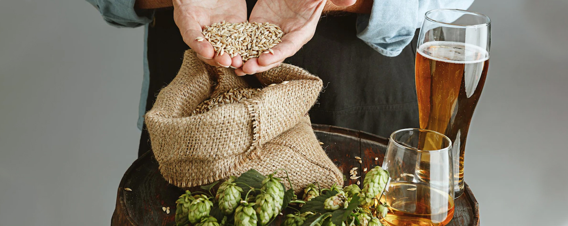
The actual distance between the tall beer glass at [451, 75] and the dark gray apron at [327, 58] is close to 32.1 centimeters.
The actual distance between the point at [230, 161] and the beer foam at [453, 52] is close to 29.0 centimeters.
The actual distance between the handful of grain at [242, 38] and the burlap sack at [237, 126] is close to 18.6 centimeters.
